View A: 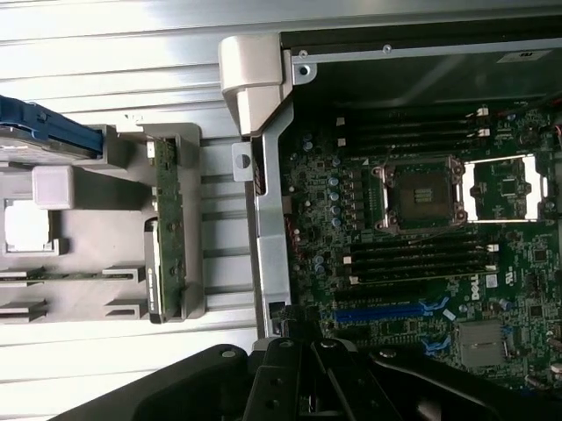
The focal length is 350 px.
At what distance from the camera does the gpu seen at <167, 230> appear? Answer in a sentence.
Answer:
In this image, the depth of the gpu seen at <167, 230> is roughly 305 millimetres.
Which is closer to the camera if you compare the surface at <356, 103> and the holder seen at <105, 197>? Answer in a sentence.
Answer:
The surface at <356, 103> and the holder seen at <105, 197> differ in depth, and the closer of them is the holder seen at <105, 197>.
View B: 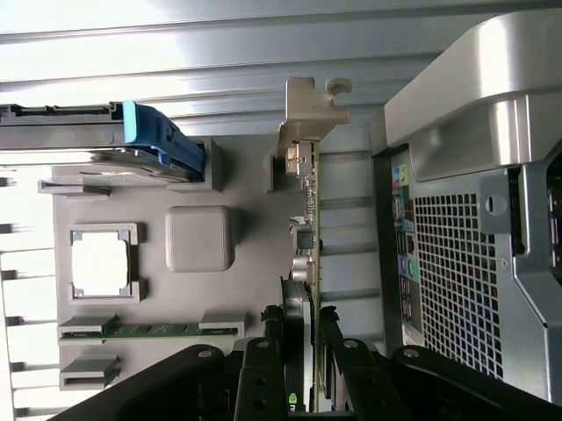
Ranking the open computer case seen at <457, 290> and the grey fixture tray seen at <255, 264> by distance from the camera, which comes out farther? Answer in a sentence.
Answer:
Depth comparison of the open computer case seen at <457, 290> and the grey fixture tray seen at <255, 264>: the farther is the grey fixture tray.
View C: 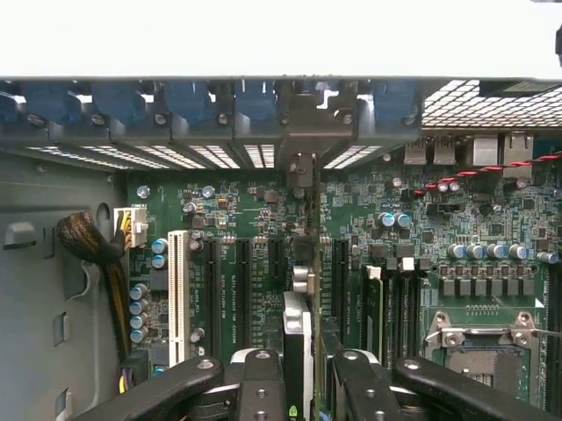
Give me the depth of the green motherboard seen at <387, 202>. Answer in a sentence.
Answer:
The depth of the green motherboard seen at <387, 202> is 223 millimetres.
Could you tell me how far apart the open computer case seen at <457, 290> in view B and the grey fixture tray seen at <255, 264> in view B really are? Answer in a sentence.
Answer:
The 3D distance between the open computer case seen at <457, 290> in view B and the grey fixture tray seen at <255, 264> in view B comes to 156 millimetres.
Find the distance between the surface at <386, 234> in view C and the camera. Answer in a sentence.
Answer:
The surface at <386, 234> in view C sits 223 millimetres from the camera.
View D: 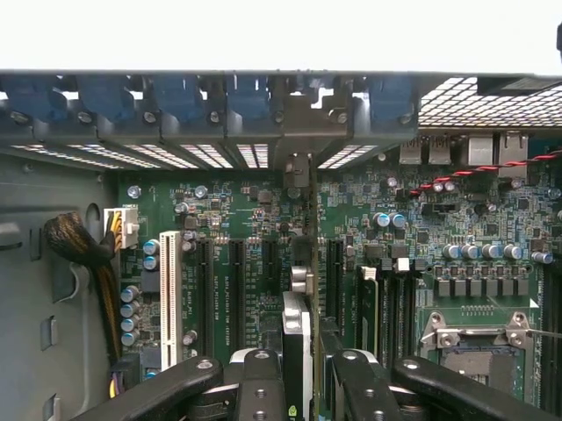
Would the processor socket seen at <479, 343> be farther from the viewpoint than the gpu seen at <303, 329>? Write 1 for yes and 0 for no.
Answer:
1
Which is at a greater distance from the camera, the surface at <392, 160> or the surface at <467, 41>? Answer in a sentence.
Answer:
Comparing the surface at <392, 160> with the surface at <467, 41>, the object at greater depth is the surface at <392, 160>.
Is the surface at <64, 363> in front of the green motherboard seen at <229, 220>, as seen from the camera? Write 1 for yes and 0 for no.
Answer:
1
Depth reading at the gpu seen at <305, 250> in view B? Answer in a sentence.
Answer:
The gpu seen at <305, 250> in view B appears at a camera distance of 158 millimetres.
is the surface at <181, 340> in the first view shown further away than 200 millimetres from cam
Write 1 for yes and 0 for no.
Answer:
1
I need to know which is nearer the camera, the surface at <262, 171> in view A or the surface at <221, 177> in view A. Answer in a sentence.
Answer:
Between the surface at <262, 171> in view A and the surface at <221, 177> in view A, the lens is nearest to the surface at <262, 171> in view A.
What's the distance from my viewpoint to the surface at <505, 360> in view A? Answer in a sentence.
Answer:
The surface at <505, 360> in view A has a depth from the camera of 357 millimetres.
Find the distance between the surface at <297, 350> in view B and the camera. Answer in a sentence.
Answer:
From the lens, the surface at <297, 350> in view B is about 136 millimetres away.
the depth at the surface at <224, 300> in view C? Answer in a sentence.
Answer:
Along the camera's viewing axis, the surface at <224, 300> in view C is 224 millimetres out.
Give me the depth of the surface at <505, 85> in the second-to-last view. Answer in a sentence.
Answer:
The depth of the surface at <505, 85> in the second-to-last view is 87 millimetres.
